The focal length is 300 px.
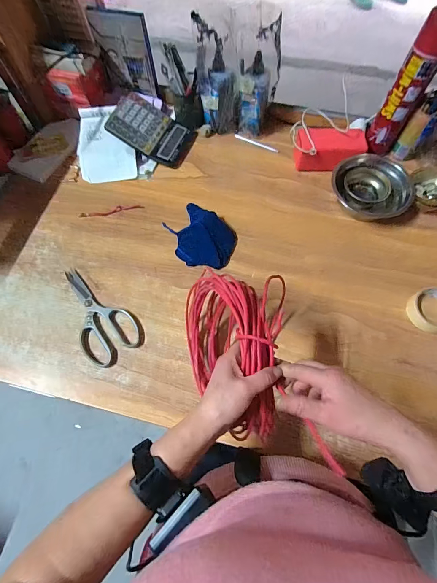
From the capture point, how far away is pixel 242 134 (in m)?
0.791

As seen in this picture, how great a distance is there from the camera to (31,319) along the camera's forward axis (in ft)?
1.973

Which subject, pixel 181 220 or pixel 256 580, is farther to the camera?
pixel 181 220

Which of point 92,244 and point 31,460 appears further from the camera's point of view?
point 31,460

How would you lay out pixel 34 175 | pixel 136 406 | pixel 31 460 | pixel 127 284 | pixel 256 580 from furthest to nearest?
pixel 31 460 → pixel 34 175 → pixel 127 284 → pixel 136 406 → pixel 256 580

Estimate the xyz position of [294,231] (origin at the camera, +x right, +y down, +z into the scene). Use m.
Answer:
(0.167, -0.133, 0.669)

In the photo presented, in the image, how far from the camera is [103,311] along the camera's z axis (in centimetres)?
60.0

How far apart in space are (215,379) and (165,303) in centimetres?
29.0

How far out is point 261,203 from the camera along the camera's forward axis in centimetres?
69.4

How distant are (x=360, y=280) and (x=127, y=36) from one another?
30.00 inches

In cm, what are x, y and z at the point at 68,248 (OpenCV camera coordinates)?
(-33.1, -9.5, 66.6)

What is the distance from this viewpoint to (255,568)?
7.56 inches

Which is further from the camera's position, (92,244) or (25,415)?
(25,415)

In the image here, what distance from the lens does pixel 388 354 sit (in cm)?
56.5

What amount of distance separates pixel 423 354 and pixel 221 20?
30.28 inches

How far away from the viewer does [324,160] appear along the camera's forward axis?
2.365 ft

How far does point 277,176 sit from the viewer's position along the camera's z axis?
72.7 centimetres

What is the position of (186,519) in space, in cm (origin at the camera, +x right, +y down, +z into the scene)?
(-3.1, 22.3, 29.6)

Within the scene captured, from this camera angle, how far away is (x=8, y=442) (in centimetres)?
123.2

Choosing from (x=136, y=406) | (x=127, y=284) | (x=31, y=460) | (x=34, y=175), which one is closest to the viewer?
(x=136, y=406)

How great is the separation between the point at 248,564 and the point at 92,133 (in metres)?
0.874

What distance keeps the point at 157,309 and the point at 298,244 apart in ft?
1.077

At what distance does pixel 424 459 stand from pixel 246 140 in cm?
76.8
